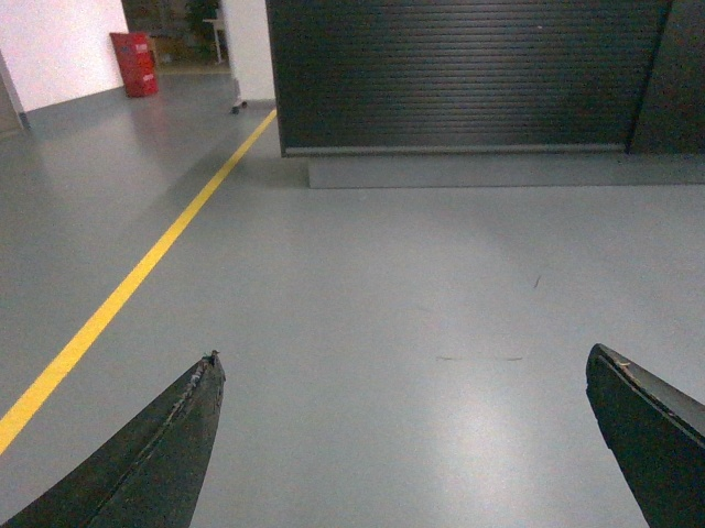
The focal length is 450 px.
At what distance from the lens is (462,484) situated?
0.691m

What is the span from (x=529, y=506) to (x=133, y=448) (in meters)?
0.732

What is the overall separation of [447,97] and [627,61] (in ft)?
1.978

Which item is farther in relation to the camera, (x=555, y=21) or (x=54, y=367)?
(x=555, y=21)

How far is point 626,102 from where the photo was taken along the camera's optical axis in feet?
5.044

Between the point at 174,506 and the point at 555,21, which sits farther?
the point at 555,21

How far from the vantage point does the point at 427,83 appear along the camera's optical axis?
1505 mm

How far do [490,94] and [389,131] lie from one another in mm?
369

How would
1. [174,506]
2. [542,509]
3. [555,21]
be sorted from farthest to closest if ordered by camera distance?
[555,21] > [542,509] > [174,506]

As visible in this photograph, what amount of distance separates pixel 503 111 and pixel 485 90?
0.102 metres

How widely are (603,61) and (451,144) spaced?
0.559 meters

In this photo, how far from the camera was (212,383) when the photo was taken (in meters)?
0.094

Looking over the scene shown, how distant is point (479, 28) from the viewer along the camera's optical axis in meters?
1.423

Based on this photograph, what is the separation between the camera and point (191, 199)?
68.33 inches

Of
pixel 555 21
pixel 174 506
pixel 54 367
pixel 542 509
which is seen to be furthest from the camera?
pixel 555 21

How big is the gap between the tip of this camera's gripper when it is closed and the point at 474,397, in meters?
0.803

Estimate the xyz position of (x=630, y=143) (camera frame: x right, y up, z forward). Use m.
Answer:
(0.974, 0.471, 1.600)

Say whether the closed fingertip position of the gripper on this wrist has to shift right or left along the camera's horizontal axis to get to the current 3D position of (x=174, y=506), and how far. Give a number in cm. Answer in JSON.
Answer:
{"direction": "left", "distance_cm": 4.3}

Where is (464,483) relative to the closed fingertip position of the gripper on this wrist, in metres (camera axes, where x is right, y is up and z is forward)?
(0.151, -0.312, 0.593)

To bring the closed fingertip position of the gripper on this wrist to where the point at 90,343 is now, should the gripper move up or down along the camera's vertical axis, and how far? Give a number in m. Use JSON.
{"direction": "down", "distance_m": 0.139}

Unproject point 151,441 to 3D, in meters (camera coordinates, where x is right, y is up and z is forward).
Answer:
(-0.035, -0.028, 0.073)

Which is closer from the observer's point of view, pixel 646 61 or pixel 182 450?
pixel 182 450

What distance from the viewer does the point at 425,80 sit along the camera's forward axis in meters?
1.501

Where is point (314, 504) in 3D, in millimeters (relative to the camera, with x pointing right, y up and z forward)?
(-74, -353, 666)

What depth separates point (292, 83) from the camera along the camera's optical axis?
59.58 inches

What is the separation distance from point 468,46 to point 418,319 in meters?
0.968

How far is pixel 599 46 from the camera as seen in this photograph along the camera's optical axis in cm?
145.0
